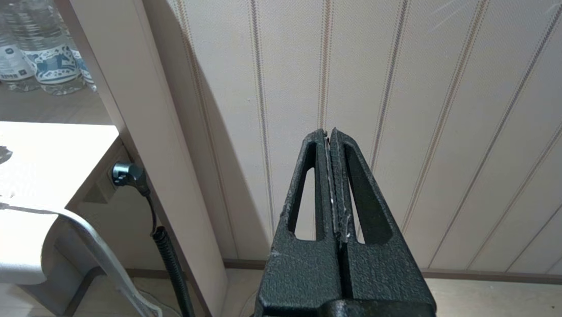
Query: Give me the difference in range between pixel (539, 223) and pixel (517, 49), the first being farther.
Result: 233 millimeters
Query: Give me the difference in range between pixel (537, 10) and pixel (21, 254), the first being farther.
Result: 97 millimeters
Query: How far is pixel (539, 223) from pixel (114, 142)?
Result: 886 millimeters
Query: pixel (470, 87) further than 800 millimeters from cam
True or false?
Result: false
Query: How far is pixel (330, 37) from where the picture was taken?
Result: 529 millimeters
